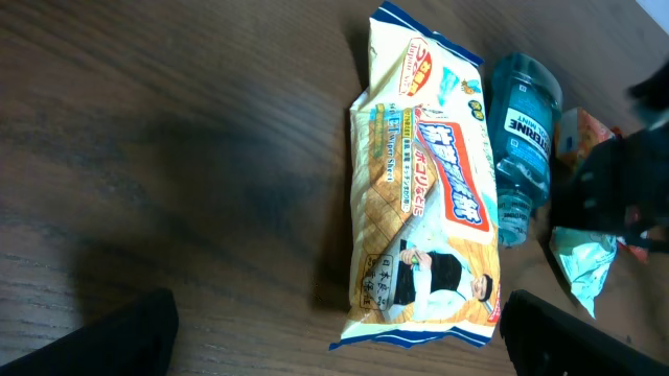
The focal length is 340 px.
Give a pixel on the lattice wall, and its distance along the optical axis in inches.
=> This photo doesn't show any lattice wall.
